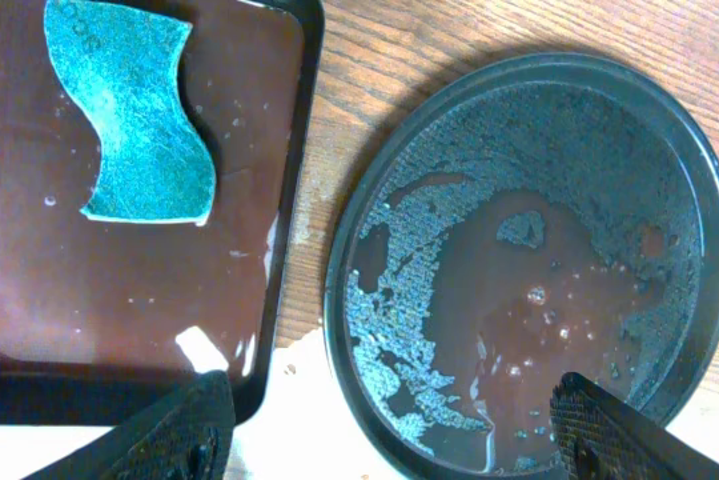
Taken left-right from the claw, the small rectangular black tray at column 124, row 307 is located 7 inches to the left.
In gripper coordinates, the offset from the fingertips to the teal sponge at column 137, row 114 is 6 inches to the left, 1 inch up and 7 inches forward.
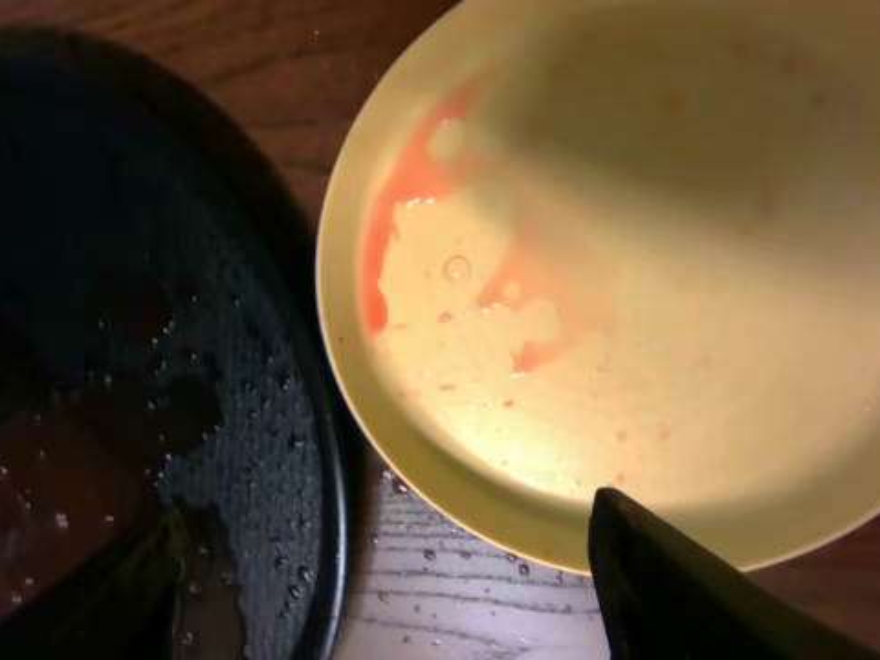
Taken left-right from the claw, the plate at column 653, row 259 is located 3 inches to the right.
